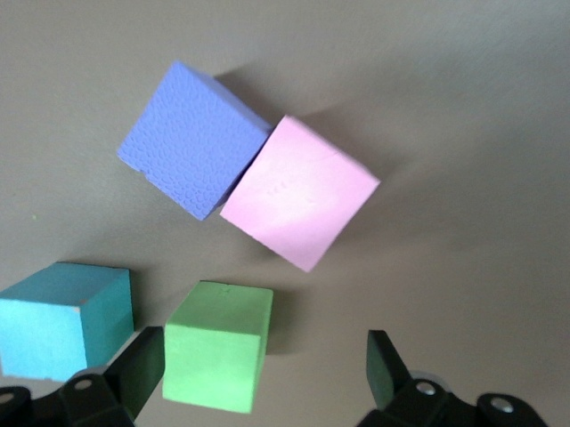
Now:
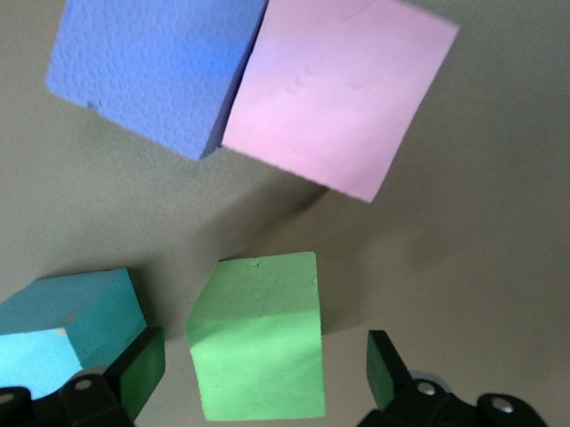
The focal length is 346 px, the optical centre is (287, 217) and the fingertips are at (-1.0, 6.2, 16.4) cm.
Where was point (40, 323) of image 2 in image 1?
[59, 299]
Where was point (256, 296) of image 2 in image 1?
[220, 315]
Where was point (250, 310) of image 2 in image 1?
[214, 324]
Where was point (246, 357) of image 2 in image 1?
[202, 357]
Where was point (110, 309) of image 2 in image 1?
[111, 299]
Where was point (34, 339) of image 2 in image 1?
[53, 310]
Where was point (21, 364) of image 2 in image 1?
[39, 326]
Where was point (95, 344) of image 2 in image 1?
[95, 323]
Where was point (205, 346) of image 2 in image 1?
[176, 343]
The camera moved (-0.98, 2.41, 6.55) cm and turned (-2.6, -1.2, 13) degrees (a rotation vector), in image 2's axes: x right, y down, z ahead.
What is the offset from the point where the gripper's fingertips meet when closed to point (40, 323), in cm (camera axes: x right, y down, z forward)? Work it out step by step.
Match in image 1: (59, 299)
Lens distortion: small
Without the rotation = (59, 299) rotated by (2.6, 1.2, -13) degrees = (94, 329)
Shift in x = 94 - 40 = 54 px
Pixels from centre = 94 - 287 = -193 px
Depth = (focal length · move right - pixels from centre · move ahead) / shift = (346 · (-0.98) - (-193) · 6.55) / 54 = (-339.08 - (-1264.15)) / 54 = 925.07 / 54 = 17.1 cm
Right of the camera ≈ -12.4 cm
Down from the camera ≈ 5.3 cm
From the fingertips = (right, down, depth) - fingertips = (-12.4, 5.3, 17.1) - (-1.0, 6.2, 16.4) = (-11.4, -0.9, 0.7) cm
Would closing now pinch that exact spot? no
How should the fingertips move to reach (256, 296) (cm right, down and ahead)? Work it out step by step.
Match in image 1: (220, 315)
Lens distortion: small
Without the rotation = (220, 315) rotated by (2.6, 1.2, -13) degrees = (250, 310)
Shift in y = 310 - 296 = 14 px
Pixels from centre = 310 - 217 = 93 px
Depth = (focal length · move down - pixels from centre · move ahead) / shift = (346 · 2.41 - 93 · 6.55) / 14 = (833.86 - 609.15) / 14 = 224.71 / 14 = 16.1 cm
Right of the camera = (x - centre x) · depth / focal length = (256 - 287) · 16.1 / 346 = -1.4 cm
Down from the camera = (y - centre y) · depth / focal length = (296 - 217) · 16.1 / 346 = 3.7 cm
From the fingertips = (right, down, depth) - fingertips = (-1.4, 3.7, 16.1) - (-1.0, 6.2, 16.4) = (-0.4, -2.5, -0.3) cm
Would closing now pinch that exact spot? no
